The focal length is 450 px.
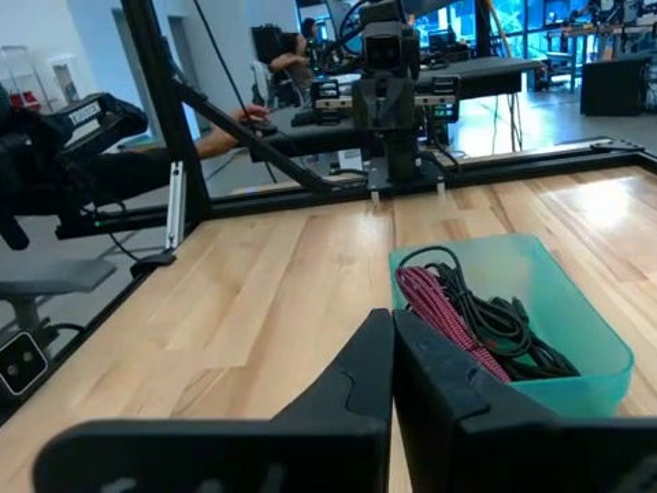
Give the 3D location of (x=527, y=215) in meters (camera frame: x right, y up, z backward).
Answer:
(0.265, 0.041, -0.572)

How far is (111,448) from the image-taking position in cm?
3.5

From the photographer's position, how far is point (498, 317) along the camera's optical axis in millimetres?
320

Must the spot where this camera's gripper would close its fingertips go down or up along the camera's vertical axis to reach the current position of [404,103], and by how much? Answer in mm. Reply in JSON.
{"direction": "up", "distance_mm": 190}

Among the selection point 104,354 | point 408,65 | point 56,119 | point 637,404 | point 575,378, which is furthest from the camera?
point 56,119

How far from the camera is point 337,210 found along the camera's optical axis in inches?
28.62

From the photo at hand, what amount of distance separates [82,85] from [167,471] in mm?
5783

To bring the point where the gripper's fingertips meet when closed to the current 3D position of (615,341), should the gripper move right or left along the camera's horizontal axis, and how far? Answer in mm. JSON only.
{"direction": "right", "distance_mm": 144}

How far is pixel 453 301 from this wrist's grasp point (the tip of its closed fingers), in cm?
24.5

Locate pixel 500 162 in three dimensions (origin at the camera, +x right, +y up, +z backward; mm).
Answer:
(300, 147, -755)

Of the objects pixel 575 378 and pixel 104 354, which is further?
pixel 104 354

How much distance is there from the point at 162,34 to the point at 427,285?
23.73 inches

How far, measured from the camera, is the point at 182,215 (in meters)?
0.734

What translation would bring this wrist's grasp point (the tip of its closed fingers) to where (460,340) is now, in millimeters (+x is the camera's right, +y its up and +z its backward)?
(75, -46, -193)

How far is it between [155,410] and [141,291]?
24.6cm

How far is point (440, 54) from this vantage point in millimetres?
1362

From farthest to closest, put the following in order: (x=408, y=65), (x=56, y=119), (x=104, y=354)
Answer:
(x=56, y=119) > (x=408, y=65) > (x=104, y=354)

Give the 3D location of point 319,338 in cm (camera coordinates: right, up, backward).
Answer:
(-0.7, -8.5, -40.7)

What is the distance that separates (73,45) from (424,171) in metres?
5.284

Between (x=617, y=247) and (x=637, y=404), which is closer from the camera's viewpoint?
(x=637, y=404)

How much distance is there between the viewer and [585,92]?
4.687 metres

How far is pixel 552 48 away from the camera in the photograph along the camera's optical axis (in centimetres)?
523.3

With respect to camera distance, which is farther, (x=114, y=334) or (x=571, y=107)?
(x=571, y=107)

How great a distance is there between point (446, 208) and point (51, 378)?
522mm

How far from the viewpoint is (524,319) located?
12.89 inches

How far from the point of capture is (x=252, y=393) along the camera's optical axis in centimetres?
35.6

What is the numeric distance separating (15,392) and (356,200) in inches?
20.61
